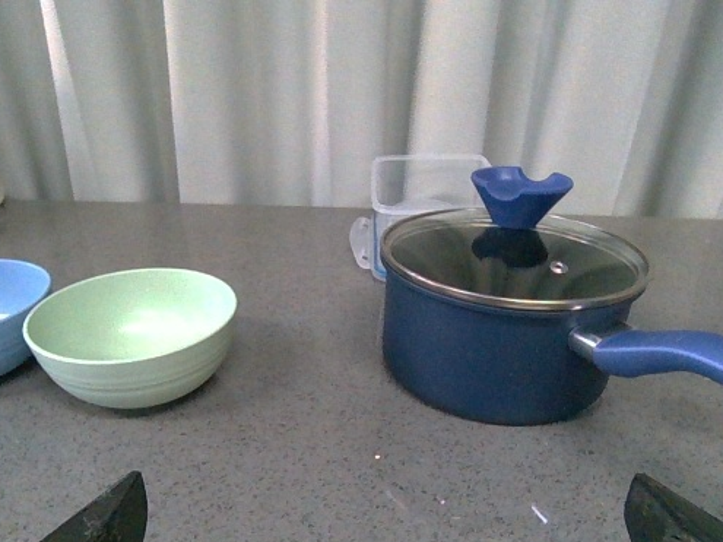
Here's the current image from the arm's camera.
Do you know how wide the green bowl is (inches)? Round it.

about 5 inches

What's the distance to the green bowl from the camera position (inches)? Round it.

about 17 inches

